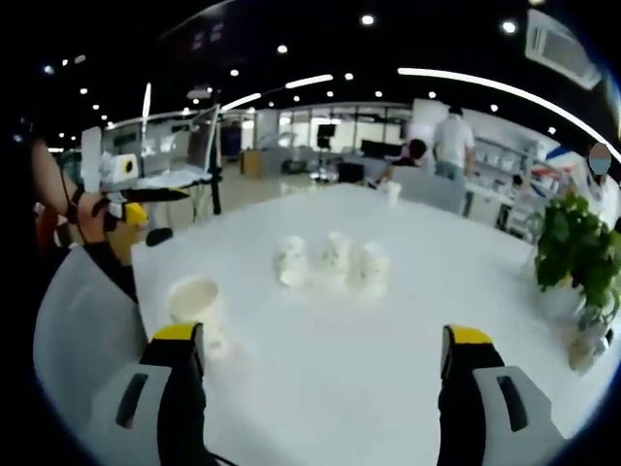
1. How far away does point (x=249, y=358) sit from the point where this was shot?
23 cm.
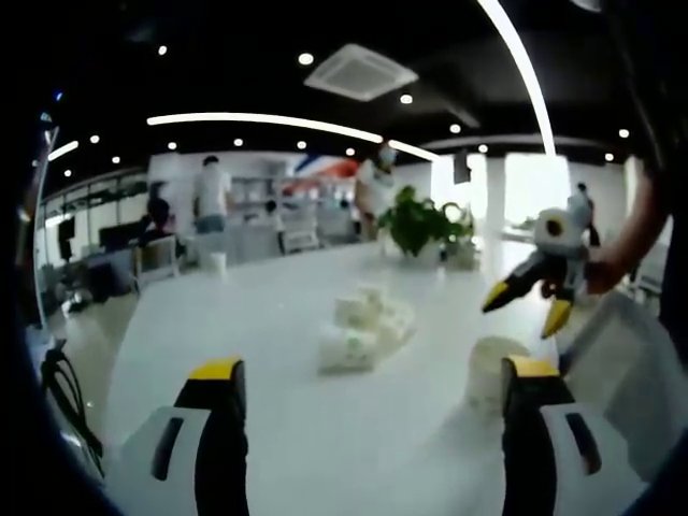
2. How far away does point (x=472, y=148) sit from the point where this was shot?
494 cm.
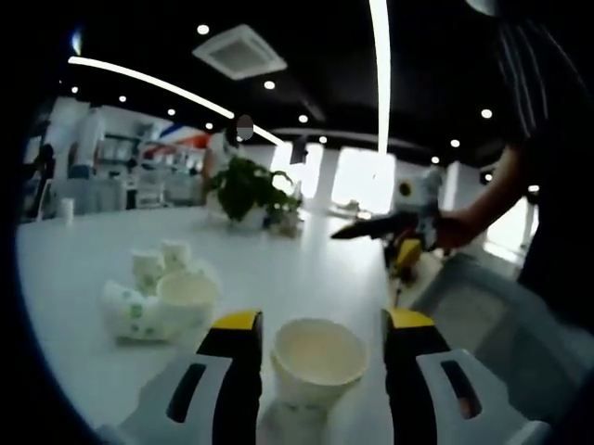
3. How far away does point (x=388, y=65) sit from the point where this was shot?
147 cm.
